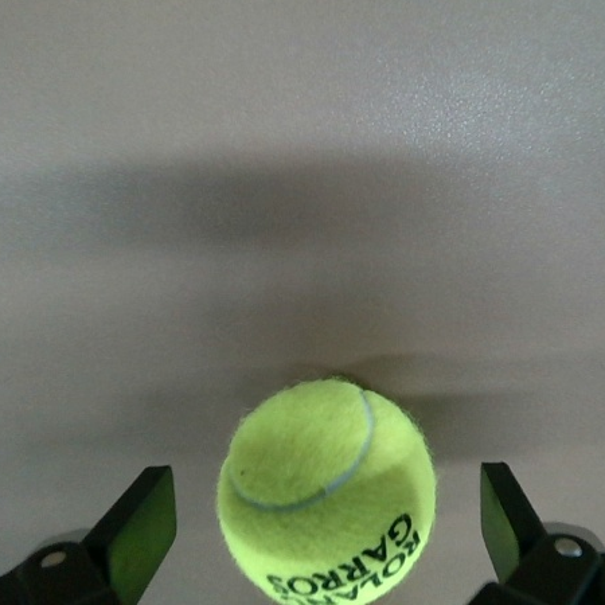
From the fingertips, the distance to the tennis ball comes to 0.9 inches.
